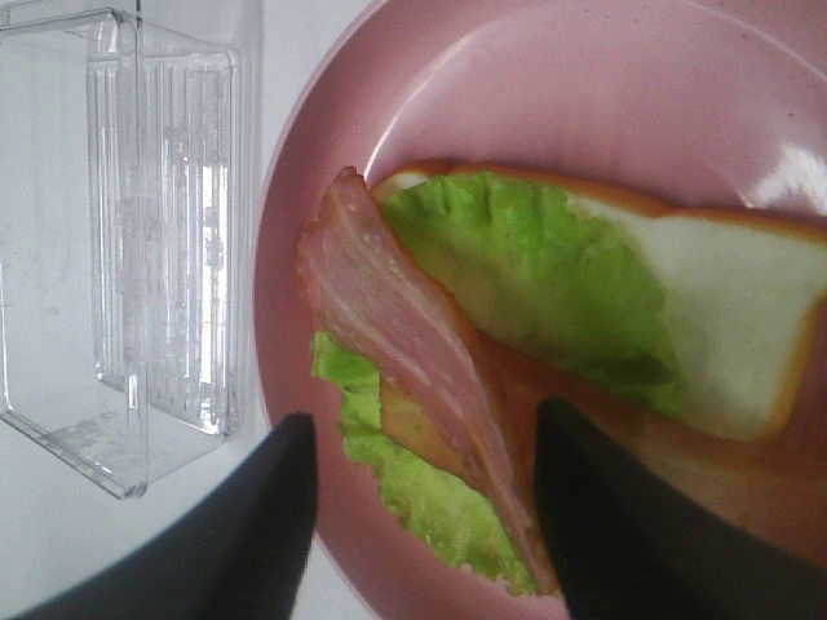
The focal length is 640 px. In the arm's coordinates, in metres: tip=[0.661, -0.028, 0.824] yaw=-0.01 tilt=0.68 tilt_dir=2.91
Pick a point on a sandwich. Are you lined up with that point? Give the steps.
Sandwich: pixel (474, 291)
Where the gripper would land if lowered vertically: (532, 382)
Gap right in the image ≈ -0.023 m
Gap up in the image ≈ 0.018 m
Image right, in the arm's axes = (cos(yaw), sin(yaw)) = (cos(-0.01), sin(-0.01)) = (1.000, -0.010)
Image up, in the arm's axes = (-sin(yaw), cos(yaw)) = (0.010, 1.000)
Move = gap right × image right + gap up × image up = -0.023 × (1.000, -0.010) + 0.018 × (0.010, 1.000) = (-0.023, 0.018) m
Target = tip + move = (0.661, -0.028) + (-0.023, 0.018) = (0.638, -0.010) m
Length of the move = √((-0.023)² + 0.018²) = 0.029 m
Lined up (within 0.02 m)? 0.029 ≥ 0.02, so no
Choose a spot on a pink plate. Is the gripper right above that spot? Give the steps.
Pink plate: pixel (685, 102)
Where the gripper would land if lowered vertically: (532, 382)
Gap right in the image ≈ 0.019 m
Gap up in the image ≈ 0.067 m
Image right, in the arm's axes = (cos(yaw), sin(yaw)) = (cos(-0.01), sin(-0.01)) = (1.000, -0.010)
Image up, in the arm's axes = (-sin(yaw), cos(yaw)) = (0.010, 1.000)
Move = gap right × image right + gap up × image up = 0.019 × (1.000, -0.010) + 0.067 × (0.010, 1.000) = (0.020, 0.067) m
Target = tip + move = (0.661, -0.028) + (0.020, 0.067) = (0.681, 0.039) m
Length of the move = √(0.020² + 0.067²) = 0.070 m
Lined up (within 0.02 m)? 0.070 ≥ 0.02, so no
